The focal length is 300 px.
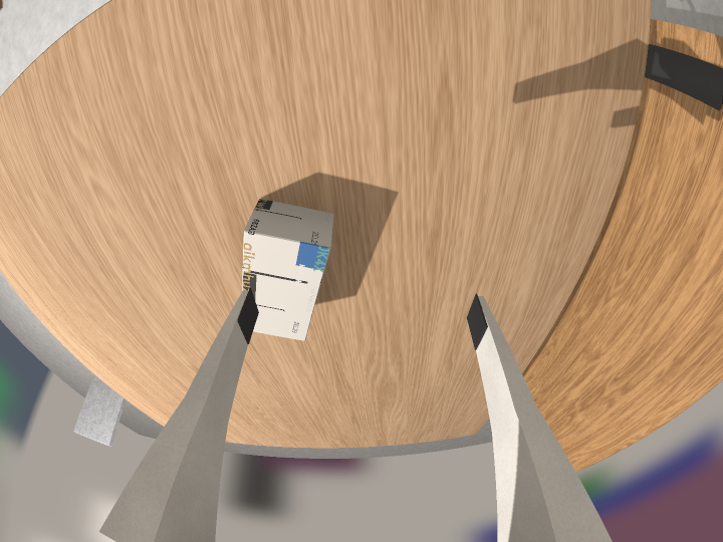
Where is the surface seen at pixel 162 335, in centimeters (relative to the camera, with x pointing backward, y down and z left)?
(-39.2, 10.0, 30.9)

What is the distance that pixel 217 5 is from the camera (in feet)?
0.447

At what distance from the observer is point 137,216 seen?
0.821 ft

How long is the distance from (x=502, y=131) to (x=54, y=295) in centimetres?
67.5

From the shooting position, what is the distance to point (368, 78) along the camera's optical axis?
0.185 meters

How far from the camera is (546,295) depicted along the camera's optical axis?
350mm

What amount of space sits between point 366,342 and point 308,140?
10.78 inches

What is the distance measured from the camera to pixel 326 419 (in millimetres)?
608

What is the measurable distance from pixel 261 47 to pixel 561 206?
0.303 meters

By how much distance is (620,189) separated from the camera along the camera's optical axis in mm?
362

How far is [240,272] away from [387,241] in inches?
6.24

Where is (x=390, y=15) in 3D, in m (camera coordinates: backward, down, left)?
(-0.153, -0.172, -0.019)

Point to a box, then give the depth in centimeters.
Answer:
(285, 265), 23.7 centimeters

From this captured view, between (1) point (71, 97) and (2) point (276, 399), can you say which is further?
(2) point (276, 399)

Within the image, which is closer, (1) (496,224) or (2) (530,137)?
(2) (530,137)

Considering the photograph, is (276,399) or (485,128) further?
(276,399)

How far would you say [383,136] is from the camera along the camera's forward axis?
8.51 inches

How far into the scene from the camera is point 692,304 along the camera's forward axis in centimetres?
22.6
